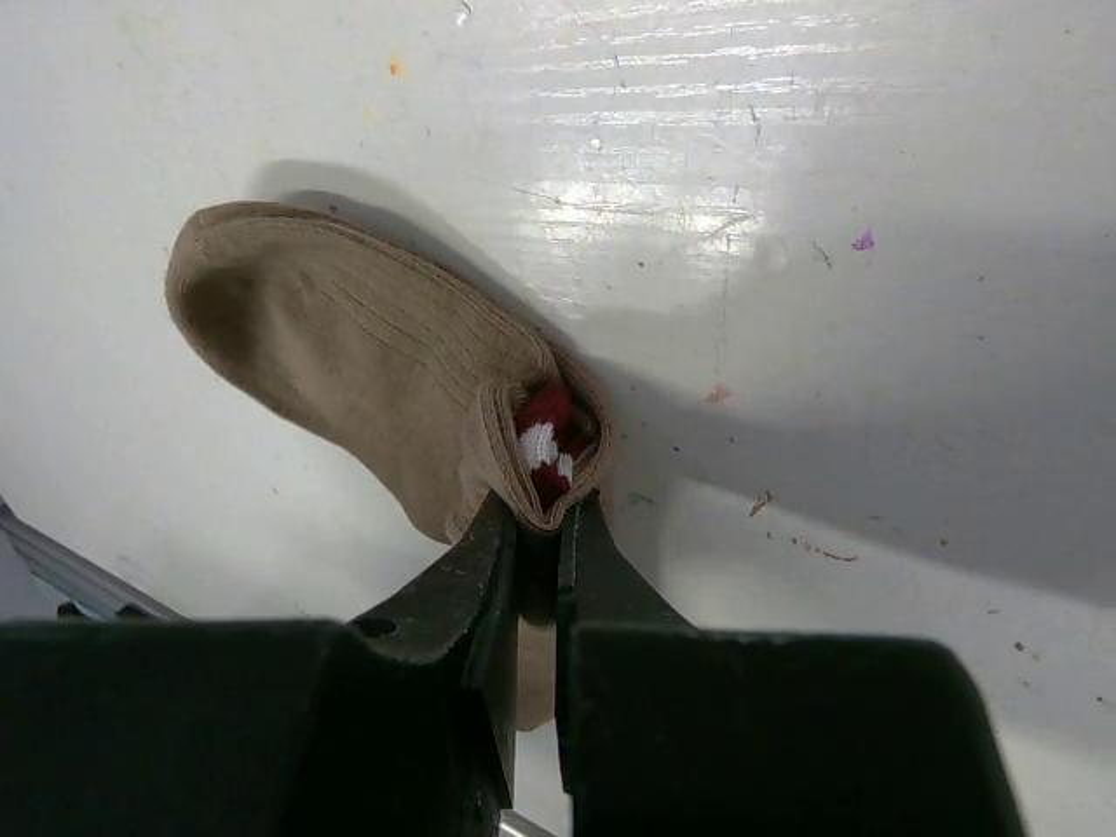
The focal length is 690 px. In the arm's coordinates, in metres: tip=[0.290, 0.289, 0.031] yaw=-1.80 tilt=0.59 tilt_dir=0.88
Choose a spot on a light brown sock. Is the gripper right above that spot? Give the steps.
Light brown sock: pixel (351, 335)
Where the gripper would land: (596, 447)
Gap right in the image ≈ -0.068 m
Gap up in the image ≈ 0.015 m
Image right, in the arm's axes = (cos(yaw), sin(yaw)) = (cos(-1.80), sin(-1.80)) = (-0.227, -0.974)
Image up, in the arm's axes = (-sin(yaw), cos(yaw)) = (0.974, -0.227)
Move = gap right · image right + gap up · image up = -0.068 · (-0.227, -0.974) + 0.015 · (0.974, -0.227) = (0.030, 0.063) m
New position = tip + move = (0.290, 0.289) + (0.030, 0.063) = (0.320, 0.352) m
Distance to move = √(0.030² + 0.063²) = 0.070 m
Lined up (within 0.02 m)? 0.070 ≥ 0.02, so no
